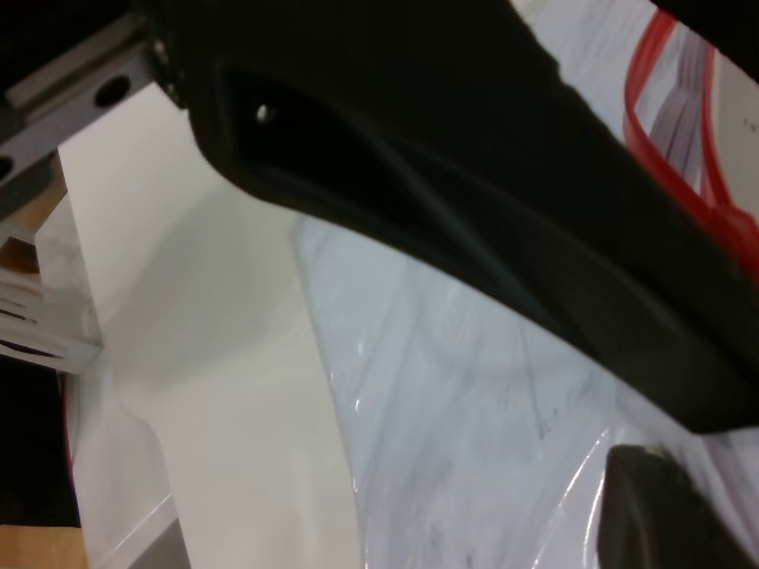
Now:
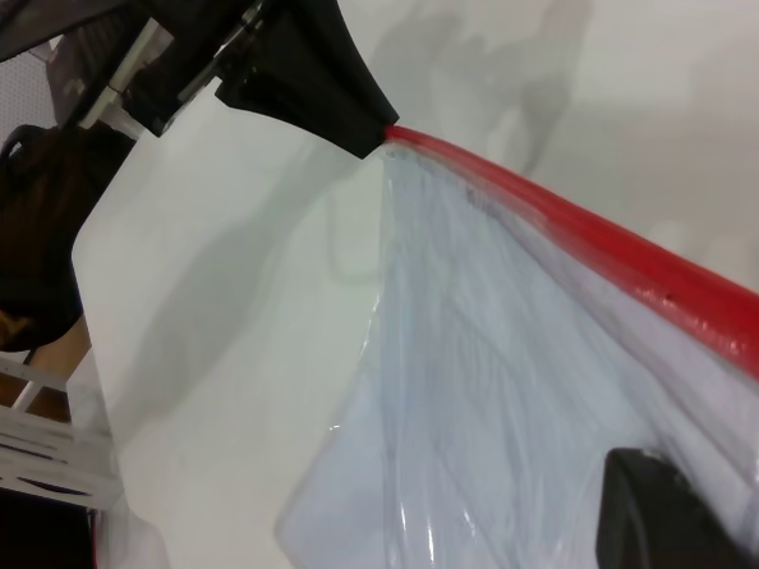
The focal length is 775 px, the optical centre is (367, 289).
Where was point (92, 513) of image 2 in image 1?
[62, 376]
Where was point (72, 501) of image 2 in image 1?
[40, 363]
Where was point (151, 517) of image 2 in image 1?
[141, 410]
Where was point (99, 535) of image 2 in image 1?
[69, 397]
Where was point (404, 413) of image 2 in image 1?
[471, 336]
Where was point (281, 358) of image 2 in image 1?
[307, 248]
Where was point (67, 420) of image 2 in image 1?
[34, 273]
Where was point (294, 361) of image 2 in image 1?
[324, 253]
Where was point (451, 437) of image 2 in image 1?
[538, 376]
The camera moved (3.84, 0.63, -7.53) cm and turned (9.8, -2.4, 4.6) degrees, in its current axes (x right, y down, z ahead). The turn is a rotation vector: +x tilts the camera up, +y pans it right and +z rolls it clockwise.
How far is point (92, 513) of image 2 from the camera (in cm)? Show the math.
In image 1: (62, 376)
Lens distortion: small
With the camera's turn undone = (62, 376) rotated by (-9.8, 2.4, -4.6) degrees = (102, 535)
Parallax in y = 535 - 513 = 22 px
Pixels from centre = 535 - 289 = 246 px
Depth = (focal length · move down - pixels from centre · move ahead) / parallax = (775 · 0.63 - 246 · (-7.53)) / 22 = (488.25 - (-1852.38)) / 22 = 2340.63 / 22 = 106.4 cm
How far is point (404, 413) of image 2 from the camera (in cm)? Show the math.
In image 1: (471, 336)
Lens distortion: small
With the camera's turn undone = (471, 336) rotated by (-9.8, 2.4, -4.6) degrees = (516, 462)
Parallax in x = 516 - 404 = 112 px
Pixels from centre = 516 - 367 = 149 px
Depth = (focal length · move right - pixels from centre · move ahead) / parallax = (775 · 3.84 - 149 · (-7.53)) / 112 = (2976 - (-1121.97)) / 112 = 4097.97 / 112 = 36.6 cm
